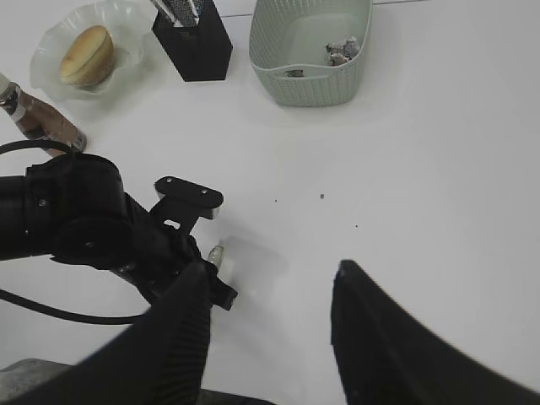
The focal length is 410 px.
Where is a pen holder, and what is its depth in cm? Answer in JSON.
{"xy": [199, 50], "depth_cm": 60.3}
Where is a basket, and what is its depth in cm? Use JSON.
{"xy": [291, 29], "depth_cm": 66.5}
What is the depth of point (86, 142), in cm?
66.3
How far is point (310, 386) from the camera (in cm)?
43.4
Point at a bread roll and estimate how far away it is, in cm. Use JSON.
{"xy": [87, 63], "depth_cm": 67.3}
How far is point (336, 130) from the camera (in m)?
0.566
